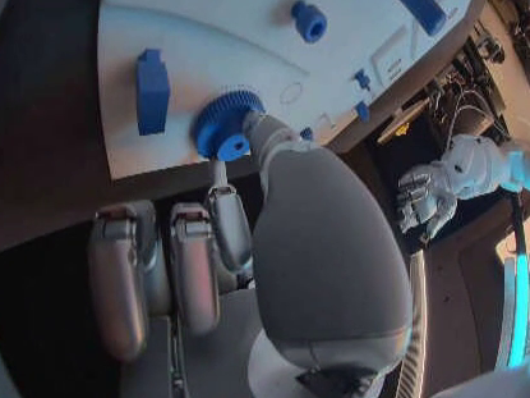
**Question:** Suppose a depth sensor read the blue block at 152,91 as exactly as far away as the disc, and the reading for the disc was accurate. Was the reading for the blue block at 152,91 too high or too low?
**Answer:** too high

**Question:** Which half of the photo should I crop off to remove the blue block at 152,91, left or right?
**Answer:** left

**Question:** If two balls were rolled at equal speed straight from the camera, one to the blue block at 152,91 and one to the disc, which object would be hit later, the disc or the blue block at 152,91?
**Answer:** the disc

